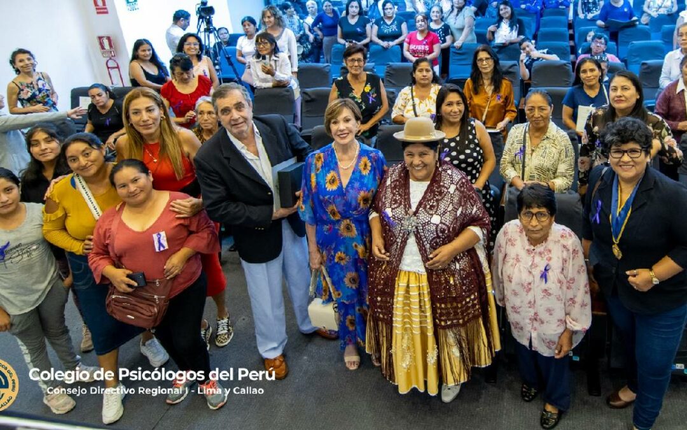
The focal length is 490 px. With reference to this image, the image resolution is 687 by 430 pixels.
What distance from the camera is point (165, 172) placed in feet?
8.16

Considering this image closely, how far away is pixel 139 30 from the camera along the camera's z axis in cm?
729

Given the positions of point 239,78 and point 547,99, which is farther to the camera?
point 239,78

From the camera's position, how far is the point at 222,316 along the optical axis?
3.16 meters

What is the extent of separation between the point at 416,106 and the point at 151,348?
2.50 m

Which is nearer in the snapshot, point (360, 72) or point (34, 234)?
point (34, 234)

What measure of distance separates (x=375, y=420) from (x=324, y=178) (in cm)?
120

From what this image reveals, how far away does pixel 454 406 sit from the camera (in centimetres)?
245

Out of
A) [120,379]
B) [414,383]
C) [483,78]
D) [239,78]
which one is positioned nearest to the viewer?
[414,383]

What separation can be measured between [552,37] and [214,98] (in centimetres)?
630

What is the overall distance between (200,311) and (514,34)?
17.7ft

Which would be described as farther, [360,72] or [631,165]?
[360,72]

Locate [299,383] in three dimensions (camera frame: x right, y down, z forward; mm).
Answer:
(-239, 925, 2701)

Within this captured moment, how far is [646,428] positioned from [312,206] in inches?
69.3

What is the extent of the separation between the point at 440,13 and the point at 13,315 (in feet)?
19.5

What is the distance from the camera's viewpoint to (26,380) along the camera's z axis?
9.65 feet

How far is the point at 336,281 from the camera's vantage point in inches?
98.0

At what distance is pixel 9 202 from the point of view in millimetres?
2275

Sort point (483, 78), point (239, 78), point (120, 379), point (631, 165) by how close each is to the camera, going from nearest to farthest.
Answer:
point (631, 165) → point (120, 379) → point (483, 78) → point (239, 78)

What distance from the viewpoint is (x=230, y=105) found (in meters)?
2.24

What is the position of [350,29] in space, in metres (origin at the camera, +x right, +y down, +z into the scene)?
(0.11, -2.68, 7.12)

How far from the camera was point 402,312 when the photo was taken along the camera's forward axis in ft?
7.24

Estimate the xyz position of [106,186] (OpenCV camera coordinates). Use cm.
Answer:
(-115, -14, 240)
